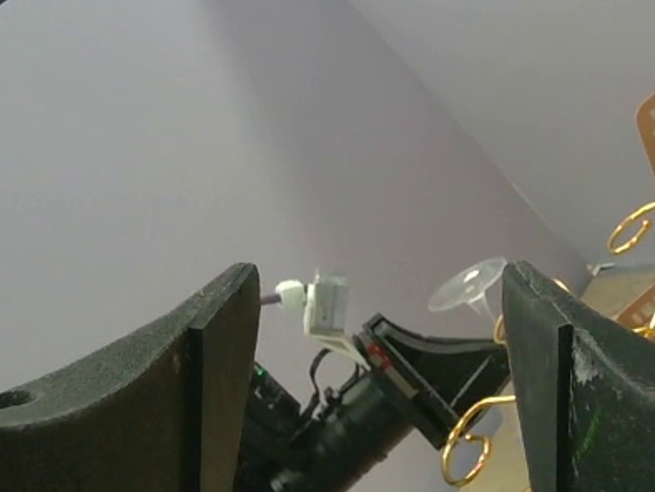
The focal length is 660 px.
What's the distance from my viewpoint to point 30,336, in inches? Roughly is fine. around 33 inches
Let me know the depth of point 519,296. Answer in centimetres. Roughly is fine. around 13 centimetres
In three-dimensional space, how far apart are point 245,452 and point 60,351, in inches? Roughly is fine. around 18 inches
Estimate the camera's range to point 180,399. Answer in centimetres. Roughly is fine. around 10 centimetres
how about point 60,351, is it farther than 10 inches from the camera yep
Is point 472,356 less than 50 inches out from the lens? yep
